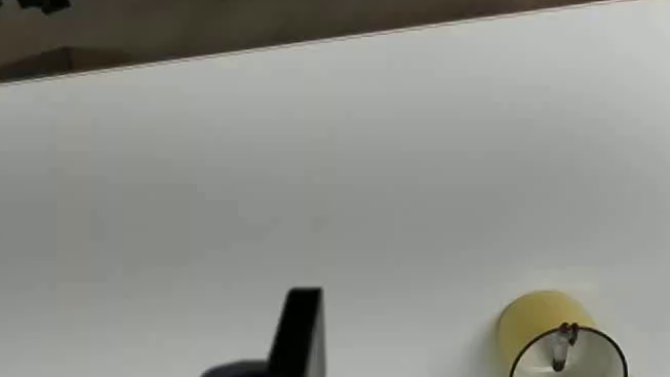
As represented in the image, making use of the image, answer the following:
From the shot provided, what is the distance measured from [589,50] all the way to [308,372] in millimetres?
513

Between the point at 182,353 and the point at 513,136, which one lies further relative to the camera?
the point at 182,353

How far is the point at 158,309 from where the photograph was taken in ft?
2.116

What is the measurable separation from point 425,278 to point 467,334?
66 millimetres

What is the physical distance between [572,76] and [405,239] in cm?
18.7

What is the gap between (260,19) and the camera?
1333 millimetres

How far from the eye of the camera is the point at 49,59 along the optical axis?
1211 millimetres

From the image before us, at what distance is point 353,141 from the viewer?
23.65 inches

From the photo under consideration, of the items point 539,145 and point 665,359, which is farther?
point 665,359

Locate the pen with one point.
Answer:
(560,351)

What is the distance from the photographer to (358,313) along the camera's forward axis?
646 mm

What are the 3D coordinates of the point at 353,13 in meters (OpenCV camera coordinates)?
(0.034, -0.302, 1.327)

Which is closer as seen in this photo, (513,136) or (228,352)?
(513,136)

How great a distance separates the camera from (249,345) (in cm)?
65.4

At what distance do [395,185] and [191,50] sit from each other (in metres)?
0.834

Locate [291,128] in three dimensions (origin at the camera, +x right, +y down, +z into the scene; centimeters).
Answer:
(-3.3, -4.6, 59.8)

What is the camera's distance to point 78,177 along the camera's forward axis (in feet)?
2.006

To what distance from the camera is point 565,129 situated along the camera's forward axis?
59.7 cm
